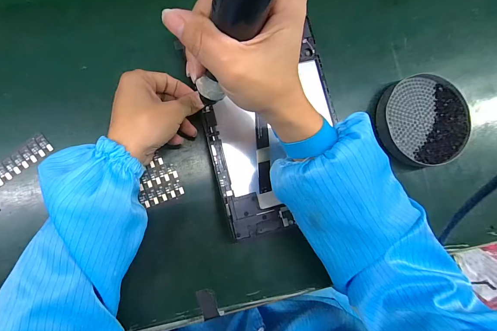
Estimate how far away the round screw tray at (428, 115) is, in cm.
33.9
